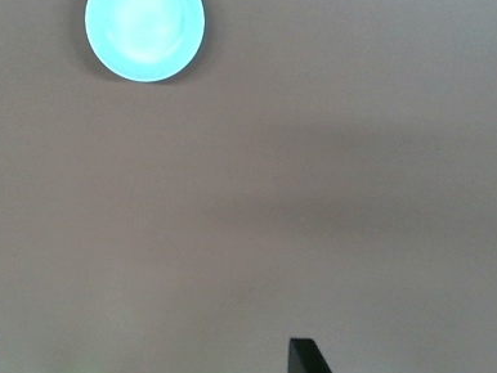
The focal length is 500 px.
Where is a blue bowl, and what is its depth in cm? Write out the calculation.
Position in the image: (144, 21)
Endpoints: (84, 21), (205, 21)
Size in the image = 205 - 84 = 121 px
True size ≈ 12.2 cm
Distance = focal length * true size / size in the image = 500 * 12.2 / 121 = 50.4 cm
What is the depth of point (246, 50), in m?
0.55
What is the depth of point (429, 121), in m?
0.59
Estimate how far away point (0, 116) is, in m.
0.57
